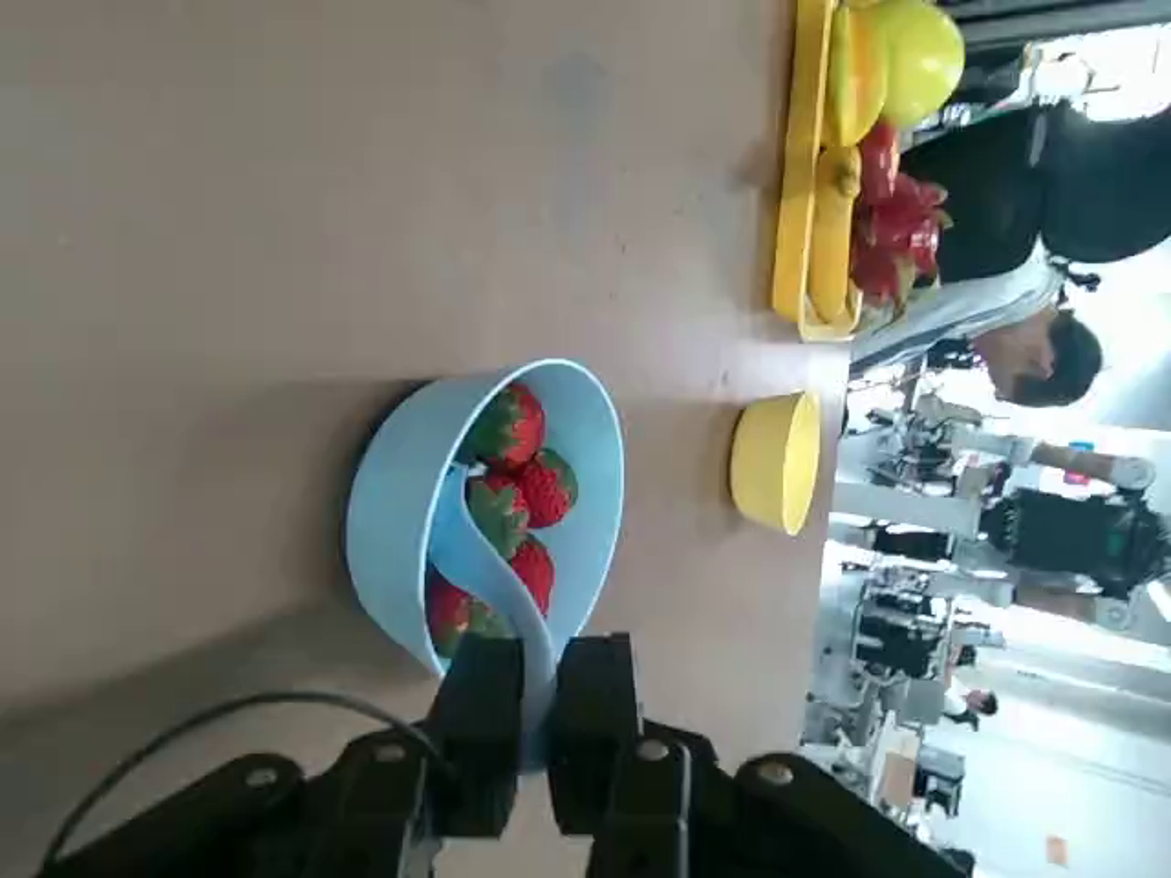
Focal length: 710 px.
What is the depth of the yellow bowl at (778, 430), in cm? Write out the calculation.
True size ≈ 10.1 cm
Opposite edges: (774, 397), (774, 527)
Apparent size = 527 - 397 = 130 px
Distance from the camera = focal length * true size / apparent size = 710 * 10.1 / 130 = 55.2 cm
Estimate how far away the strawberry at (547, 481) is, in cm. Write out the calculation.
True size ≈ 2.8 cm
Opposite edges: (539, 451), (557, 520)
Apparent size = sqrt((557 - 539)^2 + (520 - 451)^2) = 71 px
Distance from the camera = focal length * true size / apparent size = 710 * 2.8 / 71 = 28.0 cm
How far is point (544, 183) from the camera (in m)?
0.301
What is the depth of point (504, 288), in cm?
28.8
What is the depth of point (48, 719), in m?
0.163
